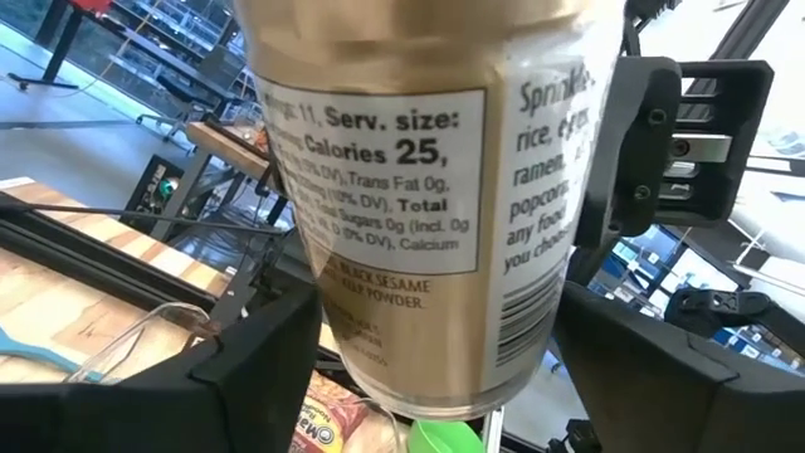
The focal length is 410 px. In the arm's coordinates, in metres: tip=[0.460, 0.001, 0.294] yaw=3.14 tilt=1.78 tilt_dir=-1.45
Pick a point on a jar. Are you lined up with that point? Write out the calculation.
Jar: at (421, 189)
Going straight down, the gripper lands: below the picture
Gap right in the picture: about -0.022 m
Gap up in the picture: about -0.045 m, ignoring height (the point only appears above the landing spot because of the viewpoint)
Picture right, in the arm's axes = (cos(yaw), sin(yaw)) = (cos(3.14), sin(3.14)) = (-1.000, 0.002)
Picture up, in the arm's axes = (-sin(yaw), cos(yaw)) = (-0.002, -1.000)
Move = gap right * picture right + gap up * picture up = -0.022 * (-1.000, 0.002) + (-0.045) * (-0.002, -1.000) = (0.022, 0.045) m
New position = tip + move = (0.460, 0.001) + (0.022, 0.045) = (0.482, 0.046) m
Length of the move = sqrt(0.022^2 + 0.045^2) = 0.050 m
Lined up (within 0.02 m)? 0.050 >= 0.02, so no
